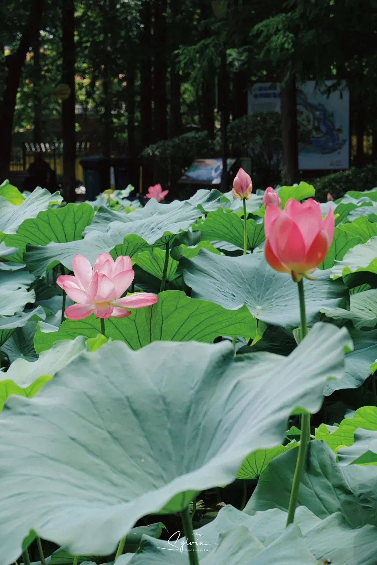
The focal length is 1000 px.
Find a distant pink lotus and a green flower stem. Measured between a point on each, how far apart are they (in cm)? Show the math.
Distant pink lotus: at (102, 288), depth: about 206.0 cm
Green flower stem: at (303, 424), depth: about 187.1 cm
Gap in the image plane: about 46.9 cm
Depth gap = 206.0 - 187.1 = 18.9 cm
Straight-line distance = sqrt(gap in the image plane^2 + depth gap^2) = sqrt(46.9^2 + 18.9^2) = 50.6 cm
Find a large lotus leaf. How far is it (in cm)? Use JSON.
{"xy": [160, 322], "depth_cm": 213.5}
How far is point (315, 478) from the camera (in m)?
1.986
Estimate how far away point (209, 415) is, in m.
1.889
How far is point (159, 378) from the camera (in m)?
1.910
